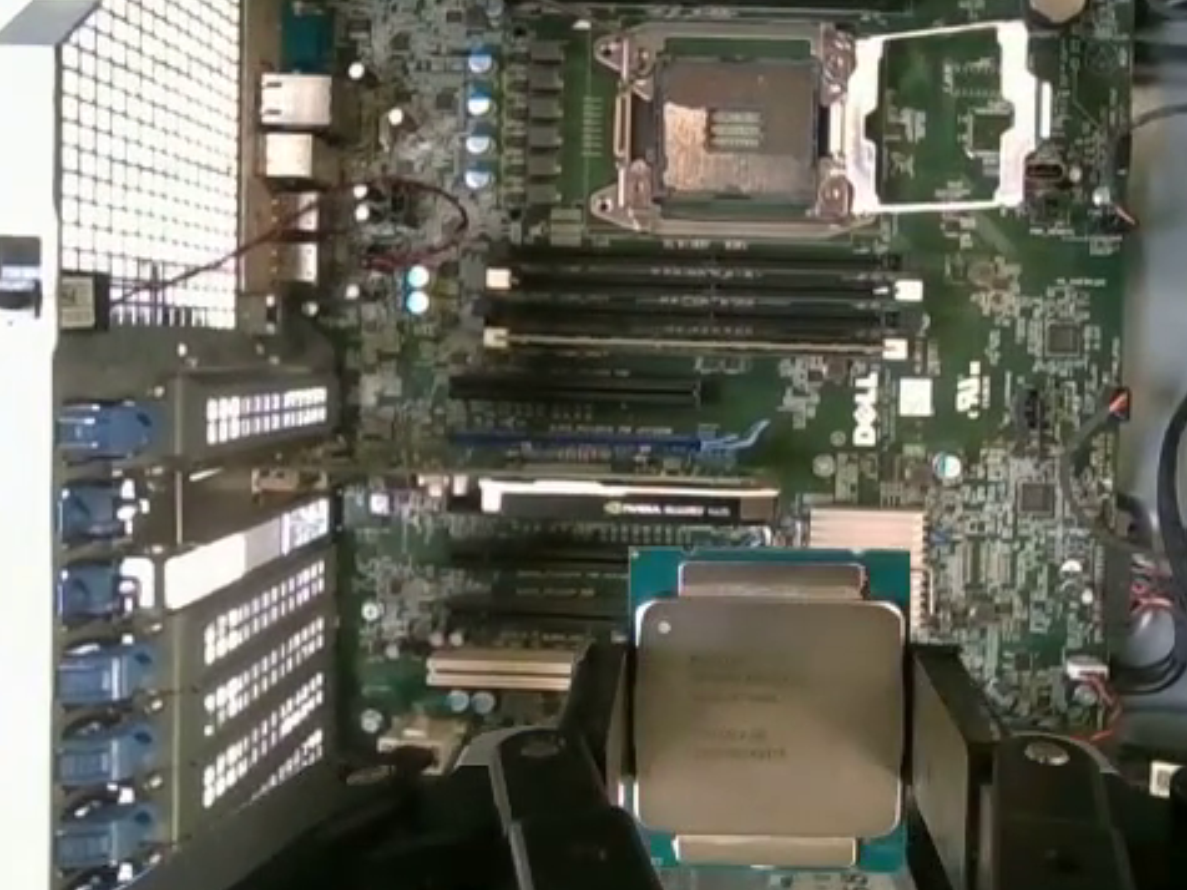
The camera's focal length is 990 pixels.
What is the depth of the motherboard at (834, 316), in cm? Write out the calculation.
Real size: about 29.3 cm
Endpoints: (317, 316), (1118, 316)
Apparent size = 1118 - 317 = 801 px
Depth = focal length * real size / apparent size = 990 * 29.3 / 801 = 36.2 cm
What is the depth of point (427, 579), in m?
0.364
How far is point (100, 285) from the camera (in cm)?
23.1
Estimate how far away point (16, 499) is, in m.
0.212
